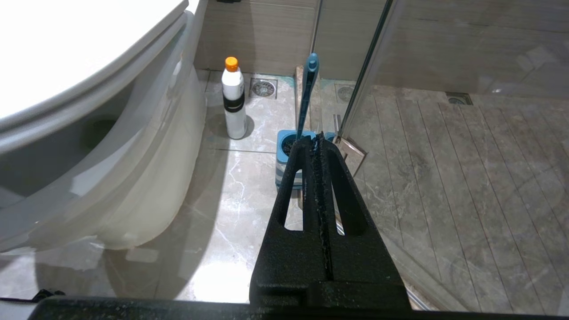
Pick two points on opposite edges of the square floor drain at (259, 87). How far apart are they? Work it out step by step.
Actual span ≈ 9.3 cm
Opposite edges: (250, 87), (276, 89)
Apparent span = √((276 − 250)² + (89 − 87)²) = 26 px
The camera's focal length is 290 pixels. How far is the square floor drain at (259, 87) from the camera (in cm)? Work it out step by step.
Depth = focal length × actual span ÷ apparent span = 290 × 9.3 ÷ 26 = 103.7 cm
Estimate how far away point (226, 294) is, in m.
0.657
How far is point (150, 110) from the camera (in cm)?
42.4
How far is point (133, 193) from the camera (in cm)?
51.9
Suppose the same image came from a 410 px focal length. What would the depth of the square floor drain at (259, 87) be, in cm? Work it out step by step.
Depth = focal length × actual span ÷ apparent span = 410 × 9.3 ÷ 26 = 146.7 cm
